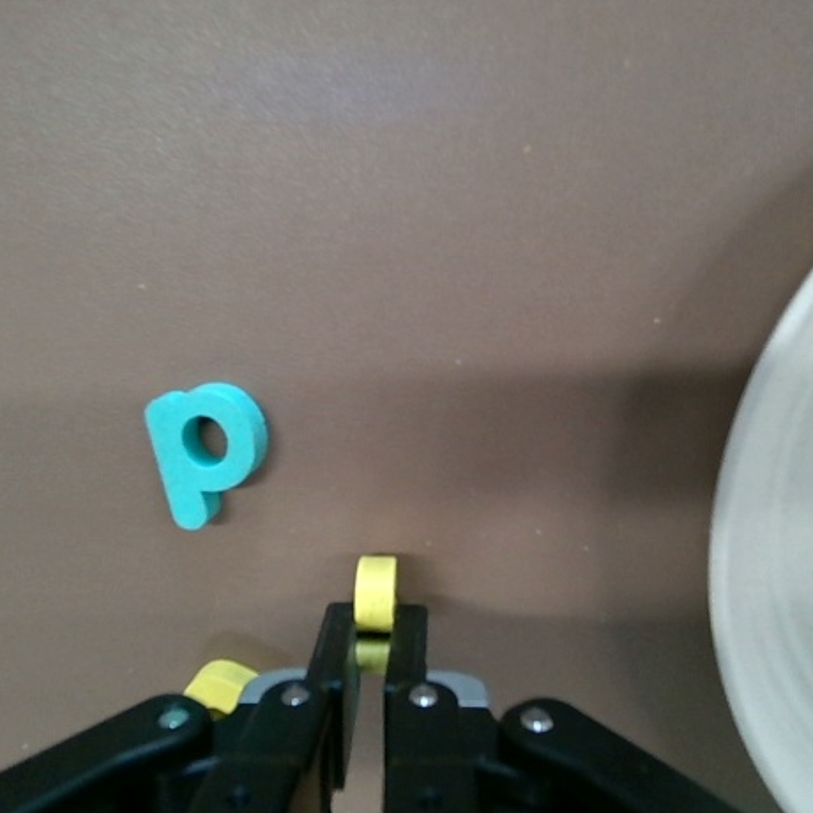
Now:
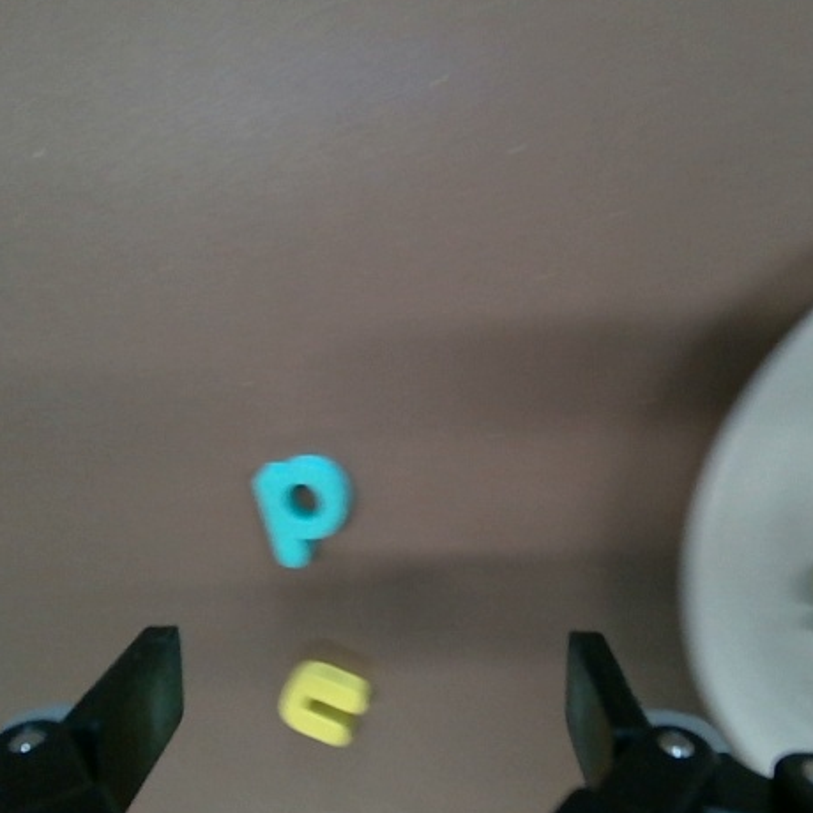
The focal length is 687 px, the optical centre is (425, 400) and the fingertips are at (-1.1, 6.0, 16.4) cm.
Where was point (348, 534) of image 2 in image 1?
[263, 489]
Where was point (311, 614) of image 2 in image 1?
[216, 595]
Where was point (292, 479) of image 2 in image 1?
[195, 409]
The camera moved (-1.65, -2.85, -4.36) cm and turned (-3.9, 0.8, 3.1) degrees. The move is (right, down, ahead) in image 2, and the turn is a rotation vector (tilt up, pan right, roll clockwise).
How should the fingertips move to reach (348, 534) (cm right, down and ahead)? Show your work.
Same point in image 1: (263, 489)
Lens distortion: small
With the camera's turn undone = (263, 489) rotated by (3.9, -0.8, -3.1) degrees = (258, 451)
Parallax in x = 258 - 348 = -90 px
Pixels from centre = 258 - 425 = -167 px
Depth = (focal length * move right - pixels from centre * move ahead) / parallax = (687 * (-1.65) - (-167) * (-4.36)) / (-90) = (-1133.55 - 728.12) / (-90) = -1861.67 / (-90) = 20.7 cm
Right of the camera = (x - centre x) * depth / focal length = (348 - 425) * 20.7 / 687 = -2.3 cm
Down from the camera = (y - centre y) * depth / focal length = (534 - 400) * 20.7 / 687 = 4.0 cm
From the fingertips = (right, down, depth) - fingertips = (-2.3, 4.0, 20.7) - (-1.1, 6.0, 16.4) = (-1.2, -2.0, 4.3) cm
Would the fingertips close on that exact spot? no
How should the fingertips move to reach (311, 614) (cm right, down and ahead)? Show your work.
Same point in image 1: (216, 595)
Lens distortion: small
With the camera's turn undone = (216, 595) rotated by (3.9, -0.8, -3.1) degrees = (219, 557)
Parallax in x = 219 - 311 = -92 px
Pixels from centre = 219 - 425 = -206 px
Depth = (focal length * move right - pixels from centre * move ahead) / parallax = (687 * (-1.65) - (-206) * (-4.36)) / (-92) = (-1133.55 - 898.16) / (-92) = -2031.71 / (-92) = 22.1 cm
Right of the camera = (x - centre x) * depth / focal length = (311 - 425) * 22.1 / 687 = -3.7 cm
Down from the camera = (y - centre y) * depth / focal length = (614 - 400) * 22.1 / 687 = 6.9 cm
From the fingertips = (right, down, depth) - fingertips = (-3.7, 6.9, 22.1) - (-1.1, 6.0, 16.4) = (-2.6, 0.9, 5.7) cm
Would the fingertips close on that exact spot? no
